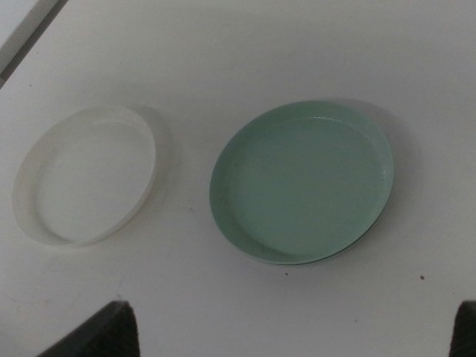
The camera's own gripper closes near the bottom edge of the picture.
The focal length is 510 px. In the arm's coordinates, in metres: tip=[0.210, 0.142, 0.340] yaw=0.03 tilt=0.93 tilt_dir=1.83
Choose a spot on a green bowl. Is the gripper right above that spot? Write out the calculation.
Green bowl: at (303, 181)
Spot straight below the gripper: below the picture
Gap right in the picture ≈ -0.067 m
Gap up in the picture ≈ 0.257 m
Picture right, in the arm's axes = (cos(yaw), sin(yaw)) = (cos(0.03), sin(0.03)) = (1.000, 0.030)
Picture up, in the arm's axes = (-sin(yaw), cos(yaw)) = (-0.030, 1.000)
Move = gap right × picture right + gap up × picture up = -0.067 × (1.000, 0.030) + 0.257 × (-0.030, 1.000) = (-0.075, 0.255) m
Goal = tip + move = (0.210, 0.142) + (-0.075, 0.255) = (0.135, 0.397) m
Distance to move = √((-0.075)² + 0.255²) = 0.266 m
Lined up (within 0.02 m)? 0.266 ≥ 0.02, so no
